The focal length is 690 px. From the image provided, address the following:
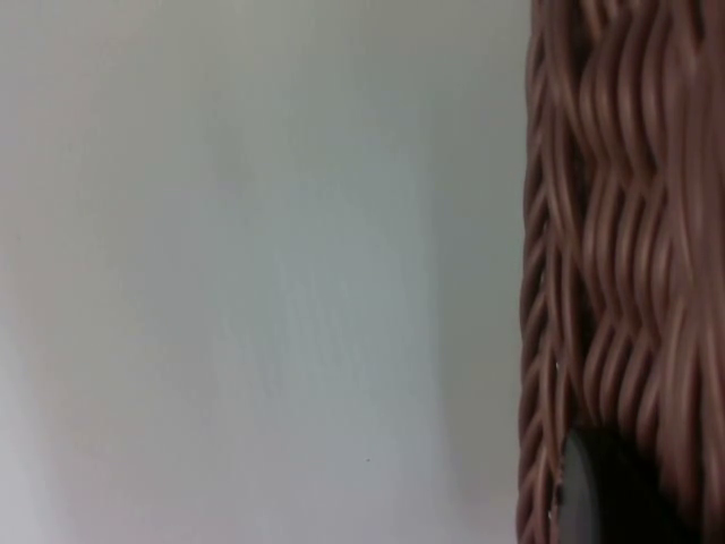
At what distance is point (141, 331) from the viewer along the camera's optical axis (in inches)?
8.86

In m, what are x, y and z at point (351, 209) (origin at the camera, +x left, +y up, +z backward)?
(0.006, 0.027, -0.252)

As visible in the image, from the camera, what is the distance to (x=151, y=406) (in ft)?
0.75

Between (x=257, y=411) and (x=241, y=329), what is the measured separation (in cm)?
3.0

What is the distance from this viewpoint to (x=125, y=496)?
0.747 ft

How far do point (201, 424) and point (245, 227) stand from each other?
6.9 cm

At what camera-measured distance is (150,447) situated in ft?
0.75

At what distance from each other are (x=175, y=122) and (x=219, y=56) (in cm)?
2.6

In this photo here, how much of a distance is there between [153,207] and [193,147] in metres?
0.02

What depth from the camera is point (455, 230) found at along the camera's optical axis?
0.861 feet

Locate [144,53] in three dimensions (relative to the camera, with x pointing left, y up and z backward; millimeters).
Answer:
(69, 72, -218)

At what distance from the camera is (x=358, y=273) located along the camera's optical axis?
25.8 cm

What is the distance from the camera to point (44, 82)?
0.21 m

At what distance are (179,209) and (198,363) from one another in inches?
2.04

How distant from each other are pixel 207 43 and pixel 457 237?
111mm

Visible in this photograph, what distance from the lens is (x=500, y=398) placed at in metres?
0.28

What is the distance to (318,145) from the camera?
0.24 metres

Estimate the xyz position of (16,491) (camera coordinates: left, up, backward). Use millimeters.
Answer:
(106, -63, -213)
